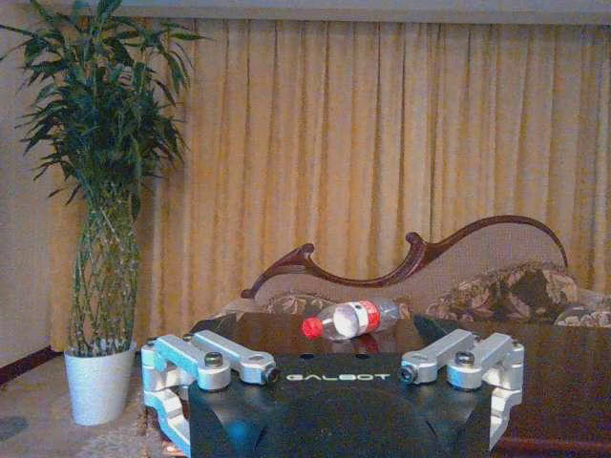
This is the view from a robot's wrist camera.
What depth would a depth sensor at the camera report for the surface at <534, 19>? It's roughly 234 cm from the lens.
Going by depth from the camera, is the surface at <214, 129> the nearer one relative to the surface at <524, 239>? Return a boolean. False
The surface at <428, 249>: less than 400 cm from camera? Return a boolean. True
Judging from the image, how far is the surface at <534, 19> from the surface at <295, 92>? Roughly 156 cm.
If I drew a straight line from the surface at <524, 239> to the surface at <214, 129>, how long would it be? Looks like 199 cm.
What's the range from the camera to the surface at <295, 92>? Its depth is about 250 cm.
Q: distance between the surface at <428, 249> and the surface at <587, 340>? About 132 cm.
